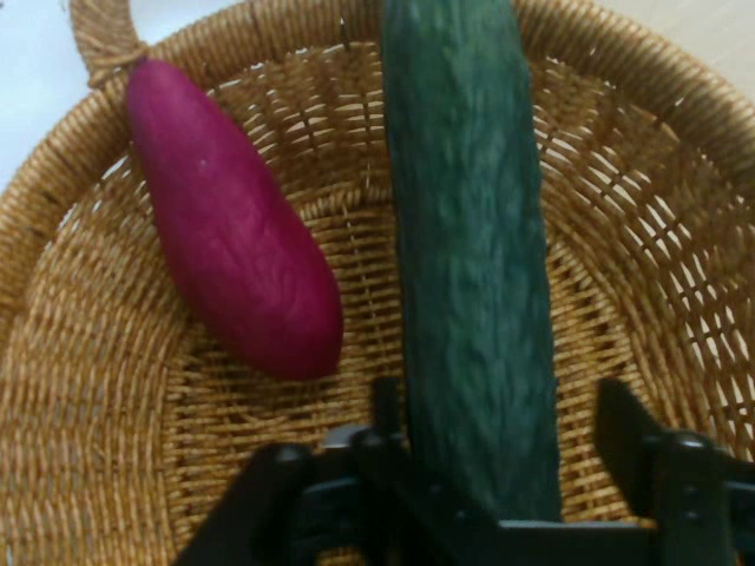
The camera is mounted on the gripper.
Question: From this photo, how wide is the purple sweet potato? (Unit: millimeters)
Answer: roughly 43 mm

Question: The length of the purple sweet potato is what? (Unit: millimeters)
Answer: roughly 113 mm

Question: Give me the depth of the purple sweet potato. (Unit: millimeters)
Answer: roughly 221 mm

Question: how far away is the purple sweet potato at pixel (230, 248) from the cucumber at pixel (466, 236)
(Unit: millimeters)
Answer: roughly 85 mm

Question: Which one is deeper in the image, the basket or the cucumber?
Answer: the basket

